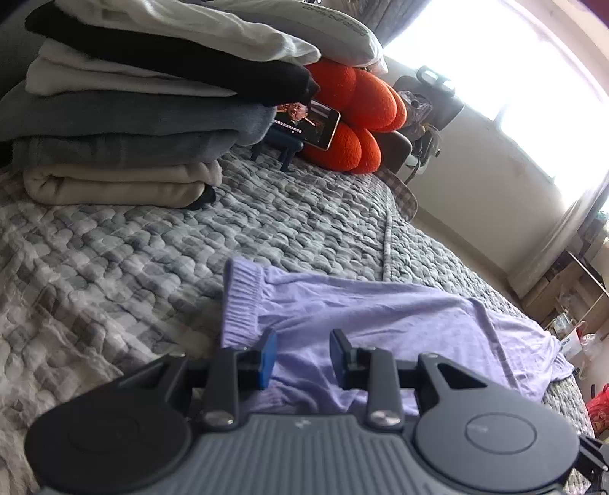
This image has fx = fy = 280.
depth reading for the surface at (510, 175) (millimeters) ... 1815
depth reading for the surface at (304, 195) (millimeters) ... 377
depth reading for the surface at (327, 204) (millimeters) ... 389
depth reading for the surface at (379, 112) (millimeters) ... 499
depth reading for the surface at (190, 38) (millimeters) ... 119
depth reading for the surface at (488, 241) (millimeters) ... 2128
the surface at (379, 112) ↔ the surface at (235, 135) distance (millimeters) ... 402
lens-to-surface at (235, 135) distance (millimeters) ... 224
